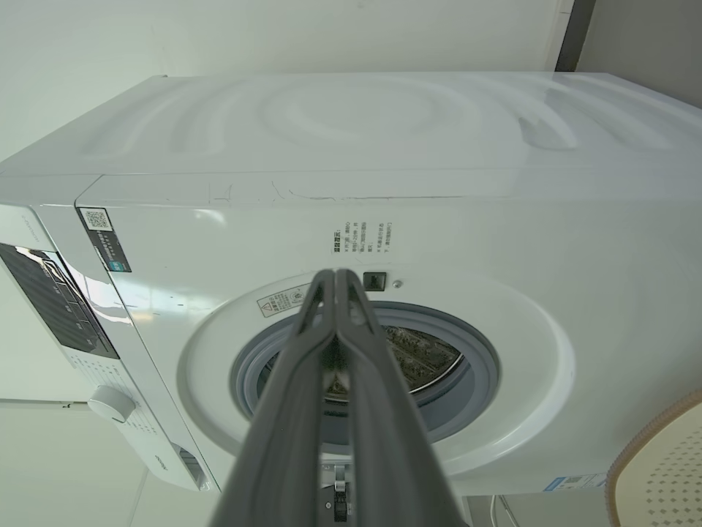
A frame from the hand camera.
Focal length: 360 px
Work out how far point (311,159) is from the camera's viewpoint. Looks like 33 centimeters.
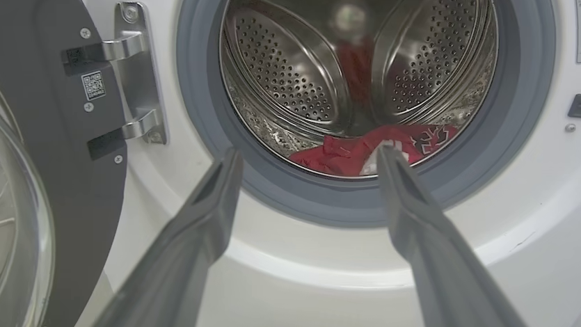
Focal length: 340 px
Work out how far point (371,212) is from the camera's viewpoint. Looks like 39 centimeters.
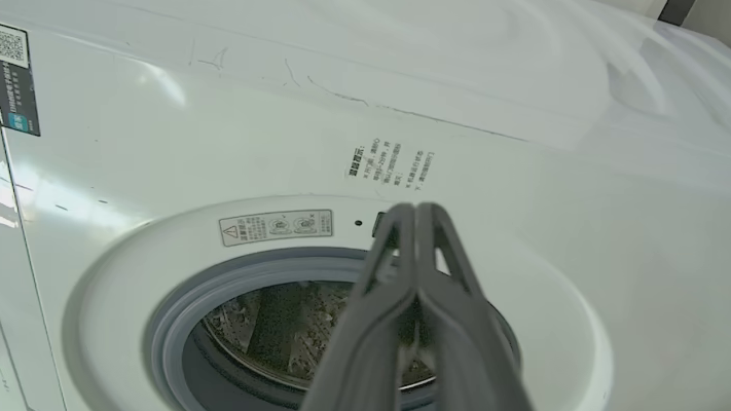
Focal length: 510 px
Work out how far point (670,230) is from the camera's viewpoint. Looks like 33 centimeters.
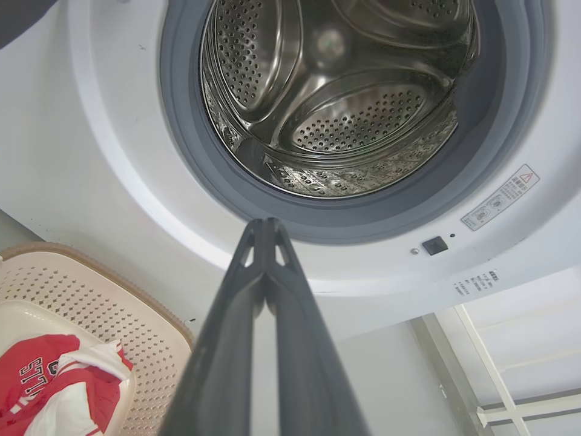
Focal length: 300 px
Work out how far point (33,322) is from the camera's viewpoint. Looks like 40 centimeters.
